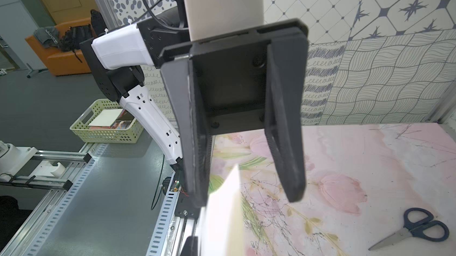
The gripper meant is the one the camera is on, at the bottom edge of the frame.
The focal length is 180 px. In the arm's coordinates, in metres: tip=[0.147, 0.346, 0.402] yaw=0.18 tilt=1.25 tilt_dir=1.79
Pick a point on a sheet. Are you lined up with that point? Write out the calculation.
Sheet: at (223, 234)
Going straight down, the gripper lands at: (204, 244)
Offset right in the image ≈ 0.010 m
Offset up in the image ≈ -0.005 m (measured parallel to the ground, though from here the point appears above the landing spot)
Image right, in the arm's axes = (cos(yaw), sin(yaw)) = (cos(0.18), sin(0.18)) = (0.984, 0.179)
Image up, in the arm's axes = (-sin(yaw), cos(yaw)) = (-0.179, 0.984)
Move = offset right × image right + offset up × image up = 0.010 × (0.984, 0.179) + (-0.005) × (-0.179, 0.984) = (0.011, -0.003) m
Target = tip + move = (0.147, 0.346) + (0.011, -0.003) = (0.158, 0.343) m
Distance to move = √(0.011² + (-0.003)²) = 0.011 m
Lined up (within 0.02 m)? 0.011 < 0.02, so yes
